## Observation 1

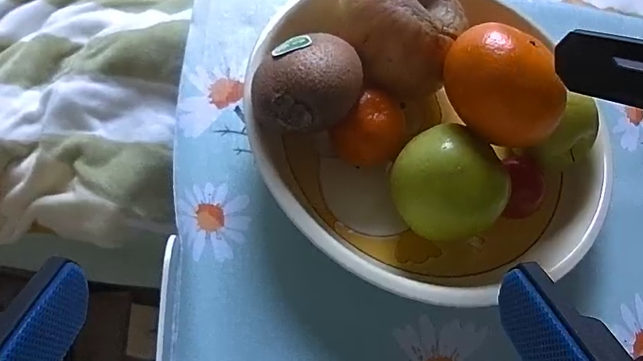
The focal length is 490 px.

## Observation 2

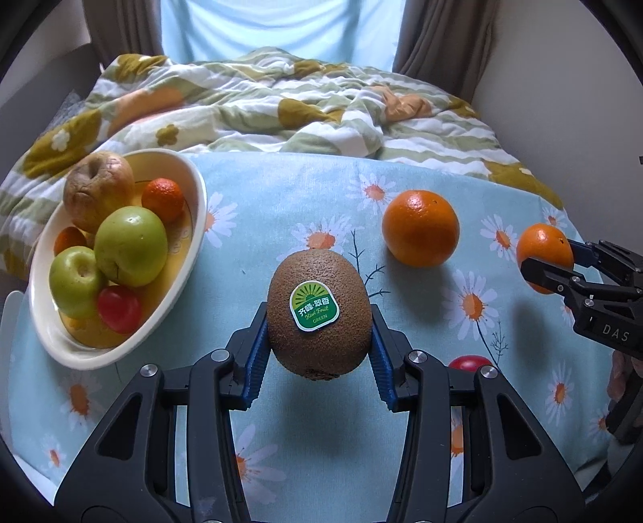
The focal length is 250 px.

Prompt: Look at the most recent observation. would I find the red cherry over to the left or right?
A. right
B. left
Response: B

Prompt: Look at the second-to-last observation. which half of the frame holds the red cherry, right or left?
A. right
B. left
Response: A

